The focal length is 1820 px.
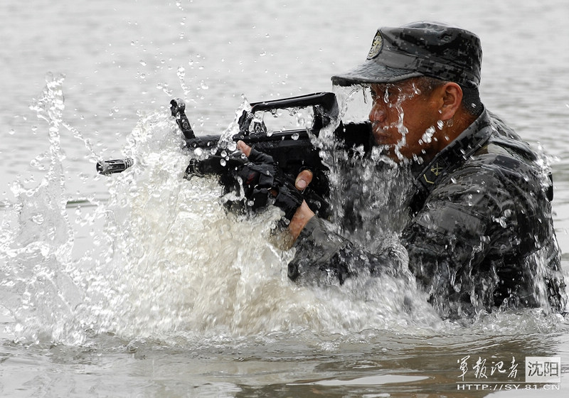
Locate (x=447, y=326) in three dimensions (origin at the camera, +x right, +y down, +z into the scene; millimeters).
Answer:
(748, 585, 8367)

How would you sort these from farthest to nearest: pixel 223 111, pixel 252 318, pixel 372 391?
pixel 223 111 > pixel 252 318 > pixel 372 391

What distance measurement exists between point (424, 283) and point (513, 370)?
1.73 feet

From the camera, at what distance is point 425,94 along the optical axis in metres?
8.16

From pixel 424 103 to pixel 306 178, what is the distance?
2.58ft

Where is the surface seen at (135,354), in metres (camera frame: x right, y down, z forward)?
(-0.67, 0.69, 8.15)

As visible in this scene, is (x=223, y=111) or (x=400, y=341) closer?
(x=400, y=341)

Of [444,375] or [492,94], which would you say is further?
[492,94]

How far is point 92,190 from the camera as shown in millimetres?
14602

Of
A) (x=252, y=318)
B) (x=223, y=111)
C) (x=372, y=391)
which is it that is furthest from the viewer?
(x=223, y=111)

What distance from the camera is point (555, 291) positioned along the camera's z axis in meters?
8.70

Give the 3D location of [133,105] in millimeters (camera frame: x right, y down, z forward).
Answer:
(-1668, -1032, 20141)

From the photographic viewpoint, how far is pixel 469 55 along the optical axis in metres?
8.19

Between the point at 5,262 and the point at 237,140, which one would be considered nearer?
the point at 237,140

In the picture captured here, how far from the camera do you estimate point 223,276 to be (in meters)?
9.14

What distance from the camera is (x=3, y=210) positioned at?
13.4 m

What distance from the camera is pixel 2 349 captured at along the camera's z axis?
8437 millimetres

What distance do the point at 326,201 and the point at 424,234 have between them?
60.8 inches

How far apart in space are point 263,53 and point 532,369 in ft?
60.9

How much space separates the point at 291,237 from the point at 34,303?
1554 millimetres

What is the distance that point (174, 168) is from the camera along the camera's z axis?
28.7 feet

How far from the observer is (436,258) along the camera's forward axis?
25.0 feet

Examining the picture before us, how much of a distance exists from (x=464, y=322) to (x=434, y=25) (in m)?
1.37
